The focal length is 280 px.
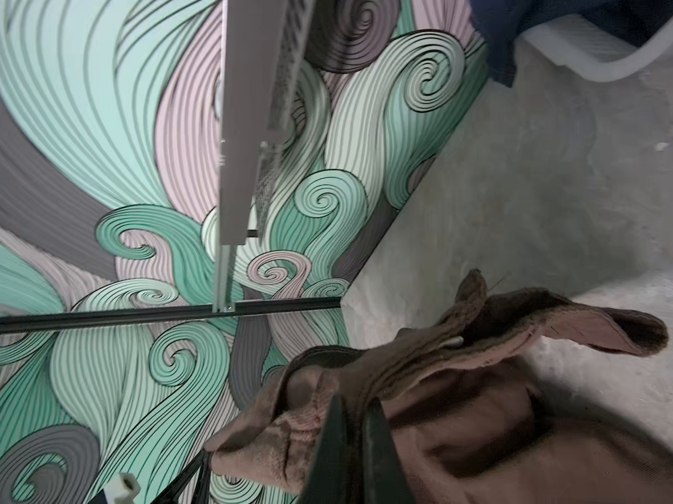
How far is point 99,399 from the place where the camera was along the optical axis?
0.692m

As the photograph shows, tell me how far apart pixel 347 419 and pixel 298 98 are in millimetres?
456

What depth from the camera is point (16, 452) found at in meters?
0.612

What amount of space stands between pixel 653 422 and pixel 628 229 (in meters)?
0.184

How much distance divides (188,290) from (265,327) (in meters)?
0.248

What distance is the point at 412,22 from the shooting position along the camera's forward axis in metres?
0.391

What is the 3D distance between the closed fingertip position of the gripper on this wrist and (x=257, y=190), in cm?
30.6

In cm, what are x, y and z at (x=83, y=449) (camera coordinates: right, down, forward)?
(-53.4, 39.1, 64.2)

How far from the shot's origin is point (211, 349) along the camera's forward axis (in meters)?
0.826

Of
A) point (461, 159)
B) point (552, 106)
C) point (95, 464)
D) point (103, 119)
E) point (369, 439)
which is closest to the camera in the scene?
point (369, 439)

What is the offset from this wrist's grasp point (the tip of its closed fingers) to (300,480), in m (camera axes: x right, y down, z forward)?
(-0.028, 0.092, 0.096)

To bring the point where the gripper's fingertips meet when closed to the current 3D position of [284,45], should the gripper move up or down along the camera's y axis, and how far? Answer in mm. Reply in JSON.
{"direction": "up", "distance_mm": 211}

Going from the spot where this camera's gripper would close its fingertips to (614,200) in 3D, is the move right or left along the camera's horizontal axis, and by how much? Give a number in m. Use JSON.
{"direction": "right", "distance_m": 0.304}

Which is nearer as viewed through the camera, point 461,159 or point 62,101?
point 62,101

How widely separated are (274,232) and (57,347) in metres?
0.574

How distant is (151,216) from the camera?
0.559m

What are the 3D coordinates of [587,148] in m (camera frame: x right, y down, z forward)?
(0.300, -0.116, 0.319)

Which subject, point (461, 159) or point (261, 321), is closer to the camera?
point (461, 159)

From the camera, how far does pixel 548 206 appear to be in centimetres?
35.9

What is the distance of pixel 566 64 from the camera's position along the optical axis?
24.8 cm

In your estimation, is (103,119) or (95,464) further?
(95,464)

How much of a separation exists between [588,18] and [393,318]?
57.6 centimetres

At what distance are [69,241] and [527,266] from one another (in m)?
0.790

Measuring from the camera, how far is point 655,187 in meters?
0.265

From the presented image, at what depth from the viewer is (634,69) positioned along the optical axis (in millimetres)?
206

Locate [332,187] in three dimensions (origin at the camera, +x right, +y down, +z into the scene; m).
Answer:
(-0.005, -0.130, 0.611)

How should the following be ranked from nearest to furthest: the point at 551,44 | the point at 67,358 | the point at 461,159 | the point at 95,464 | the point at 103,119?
the point at 551,44, the point at 103,119, the point at 461,159, the point at 95,464, the point at 67,358
